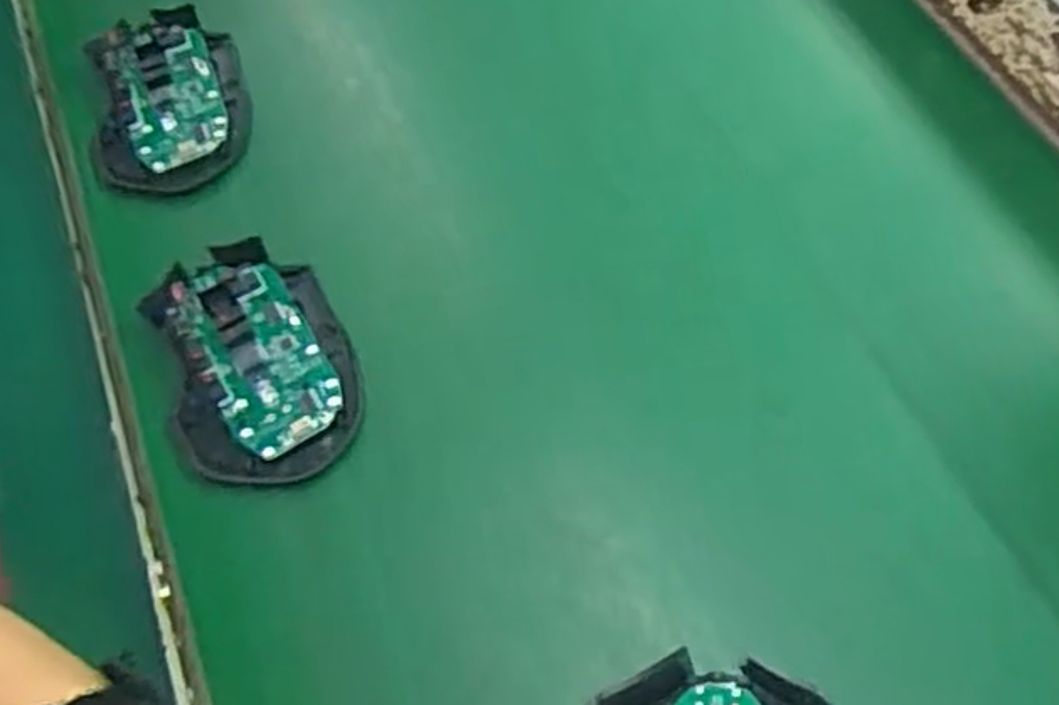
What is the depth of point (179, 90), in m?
0.518
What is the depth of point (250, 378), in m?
0.427
